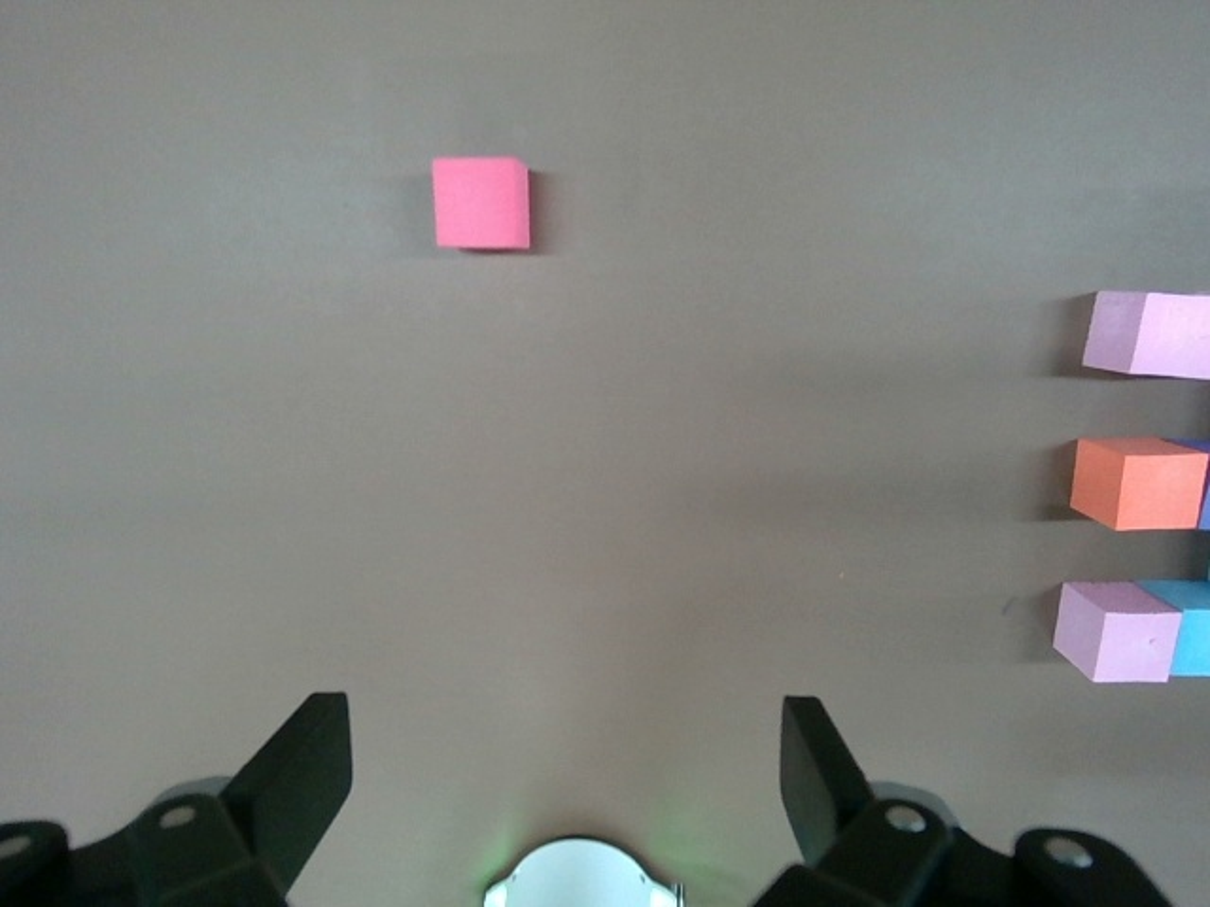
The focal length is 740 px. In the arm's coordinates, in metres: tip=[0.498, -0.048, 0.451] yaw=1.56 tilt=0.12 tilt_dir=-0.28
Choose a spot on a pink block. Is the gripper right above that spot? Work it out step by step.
Pink block: at (481, 193)
Going straight down, the gripper lands at: (616, 423)
Gap right in the picture ≈ -0.091 m
Gap up in the picture ≈ 0.176 m
Picture right, in the arm's axes = (cos(yaw), sin(yaw)) = (cos(1.56), sin(1.56)) = (0.011, 1.000)
Picture up, in the arm's axes = (-sin(yaw), cos(yaw)) = (-1.000, 0.011)
Move = gap right × picture right + gap up × picture up = -0.091 × (0.011, 1.000) + 0.176 × (-1.000, 0.011) = (-0.177, -0.089) m
Goal = tip + move = (0.498, -0.048) + (-0.177, -0.089) = (0.321, -0.137) m
Length of the move = √((-0.177)² + (-0.089)²) = 0.198 m
Lined up (within 0.02 m)? 0.198 ≥ 0.02, so no
